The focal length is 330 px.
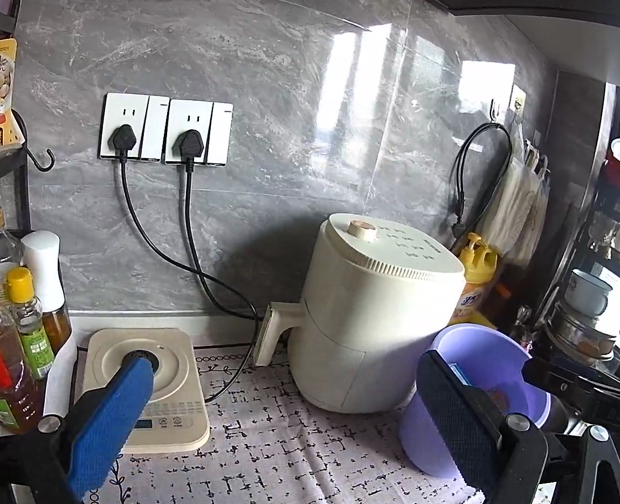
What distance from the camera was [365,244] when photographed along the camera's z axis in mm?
417

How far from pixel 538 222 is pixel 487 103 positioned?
0.339m

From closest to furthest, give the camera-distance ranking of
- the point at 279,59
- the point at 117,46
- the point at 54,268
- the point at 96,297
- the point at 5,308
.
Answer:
the point at 5,308 < the point at 117,46 < the point at 54,268 < the point at 279,59 < the point at 96,297

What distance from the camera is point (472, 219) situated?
0.730 metres

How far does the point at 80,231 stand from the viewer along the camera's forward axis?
393 mm

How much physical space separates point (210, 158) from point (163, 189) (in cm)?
8.0

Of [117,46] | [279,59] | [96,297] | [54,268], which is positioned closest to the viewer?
[117,46]

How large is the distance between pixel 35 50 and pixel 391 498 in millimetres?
751

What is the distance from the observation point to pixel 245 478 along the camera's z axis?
330 mm

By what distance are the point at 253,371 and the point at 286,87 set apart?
1.453 feet

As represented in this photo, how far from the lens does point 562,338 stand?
63.0 cm

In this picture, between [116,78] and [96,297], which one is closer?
[116,78]

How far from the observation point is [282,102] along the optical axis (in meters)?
0.444

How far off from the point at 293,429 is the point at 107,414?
1.318 ft

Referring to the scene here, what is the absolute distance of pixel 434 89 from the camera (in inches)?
21.15

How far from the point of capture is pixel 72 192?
1.201 ft

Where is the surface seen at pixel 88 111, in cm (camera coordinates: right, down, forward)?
(-28.2, -18.7, 33.1)

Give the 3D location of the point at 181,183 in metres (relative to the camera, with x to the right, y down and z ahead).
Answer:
(-0.178, -0.098, 0.434)

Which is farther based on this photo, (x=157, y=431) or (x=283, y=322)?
(x=283, y=322)

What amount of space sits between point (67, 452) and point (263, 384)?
0.463 m

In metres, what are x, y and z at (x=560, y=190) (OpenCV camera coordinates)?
(0.696, -0.173, 0.712)

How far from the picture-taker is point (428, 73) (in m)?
0.518

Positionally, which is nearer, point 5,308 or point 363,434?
point 5,308
